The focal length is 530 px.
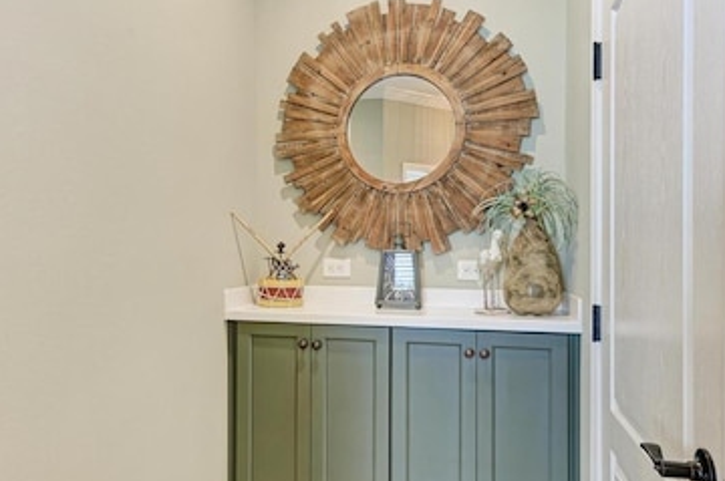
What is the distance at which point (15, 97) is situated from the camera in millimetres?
1176

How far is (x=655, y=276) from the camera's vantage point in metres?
1.04

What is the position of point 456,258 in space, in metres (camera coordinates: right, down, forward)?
(0.41, 0.08, 2.36)

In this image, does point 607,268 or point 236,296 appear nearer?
point 607,268

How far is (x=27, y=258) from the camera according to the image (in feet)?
3.95

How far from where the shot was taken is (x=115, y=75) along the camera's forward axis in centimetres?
152

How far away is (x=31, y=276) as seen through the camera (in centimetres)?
121

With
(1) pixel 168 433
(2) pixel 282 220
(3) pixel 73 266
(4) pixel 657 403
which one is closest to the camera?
(4) pixel 657 403

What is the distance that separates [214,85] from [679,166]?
68.5 inches

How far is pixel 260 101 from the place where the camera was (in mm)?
2548

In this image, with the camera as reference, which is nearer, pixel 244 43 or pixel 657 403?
pixel 657 403

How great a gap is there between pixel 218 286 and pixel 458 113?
1.26 m

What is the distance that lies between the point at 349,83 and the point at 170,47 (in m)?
0.87

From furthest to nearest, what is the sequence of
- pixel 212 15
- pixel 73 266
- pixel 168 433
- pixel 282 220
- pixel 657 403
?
1. pixel 282 220
2. pixel 212 15
3. pixel 168 433
4. pixel 73 266
5. pixel 657 403

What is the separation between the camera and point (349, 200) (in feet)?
8.00

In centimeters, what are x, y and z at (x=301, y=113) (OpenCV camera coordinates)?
(-29, -59, 249)

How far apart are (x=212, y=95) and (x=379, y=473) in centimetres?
163

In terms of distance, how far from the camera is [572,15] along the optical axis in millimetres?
2095

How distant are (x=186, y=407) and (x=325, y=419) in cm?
55

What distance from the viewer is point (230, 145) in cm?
227

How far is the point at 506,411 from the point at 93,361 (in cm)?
139

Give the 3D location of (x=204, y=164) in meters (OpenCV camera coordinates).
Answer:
(-0.61, -0.29, 2.05)

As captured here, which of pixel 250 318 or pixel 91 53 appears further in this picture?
pixel 250 318
